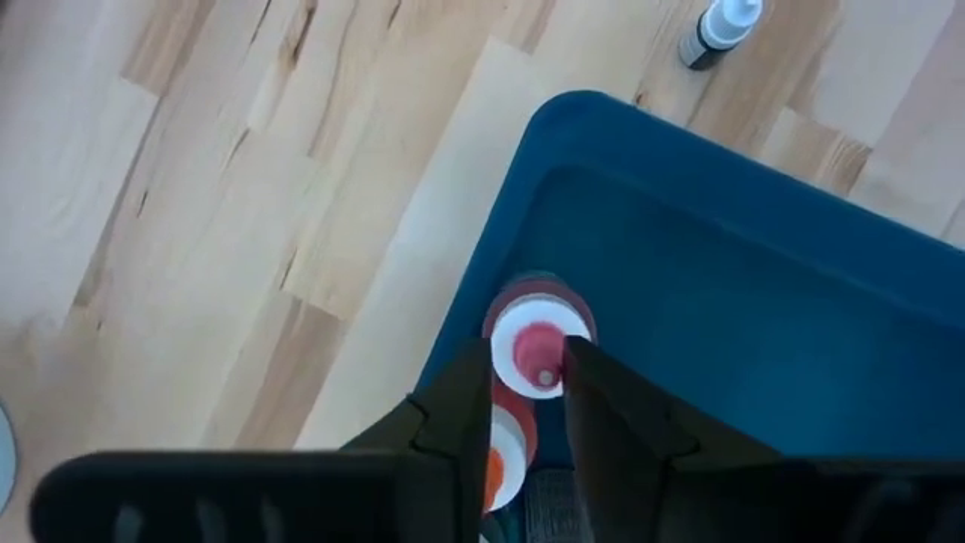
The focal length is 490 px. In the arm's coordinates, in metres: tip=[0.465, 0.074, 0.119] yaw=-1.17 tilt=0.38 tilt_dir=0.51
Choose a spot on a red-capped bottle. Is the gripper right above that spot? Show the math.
Red-capped bottle: at (539, 350)
Where the gripper would land: (529, 354)
Offset right in the image ≈ 0.002 m
Offset up in the image ≈ 0.000 m
Image right, in the arm's axes = (cos(yaw), sin(yaw)) = (cos(-1.17), sin(-1.17)) = (0.390, -0.921)
Image up, in the arm's axes = (-sin(yaw), cos(yaw)) = (0.921, 0.390)
Move = offset right × image right + offset up × image up = 0.002 × (0.390, -0.921) + 0.000 × (0.921, 0.390) = (0.001, -0.002) m
Target = tip + move = (0.465, 0.074) + (0.001, -0.002) = (0.466, 0.072) m
Length of the move = √(0.001² + (-0.002)²) = 0.002 m
Lined up (within 0.02 m)? 0.002 < 0.02, so yes
